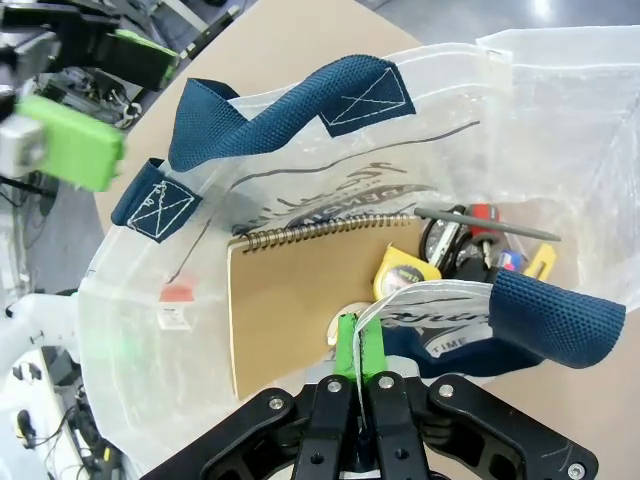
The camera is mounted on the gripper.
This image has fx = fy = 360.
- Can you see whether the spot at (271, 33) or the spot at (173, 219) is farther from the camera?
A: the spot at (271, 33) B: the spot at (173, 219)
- A: the spot at (271, 33)
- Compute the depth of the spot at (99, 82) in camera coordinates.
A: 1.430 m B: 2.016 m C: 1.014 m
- B: 2.016 m
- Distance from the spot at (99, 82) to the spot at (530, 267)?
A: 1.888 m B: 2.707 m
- B: 2.707 m
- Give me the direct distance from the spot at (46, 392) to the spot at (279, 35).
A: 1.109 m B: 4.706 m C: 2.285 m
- A: 1.109 m
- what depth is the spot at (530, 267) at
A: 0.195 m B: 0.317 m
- B: 0.317 m
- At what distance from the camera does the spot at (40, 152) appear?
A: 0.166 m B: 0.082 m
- B: 0.082 m
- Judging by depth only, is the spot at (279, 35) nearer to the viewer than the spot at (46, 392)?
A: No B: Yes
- B: Yes
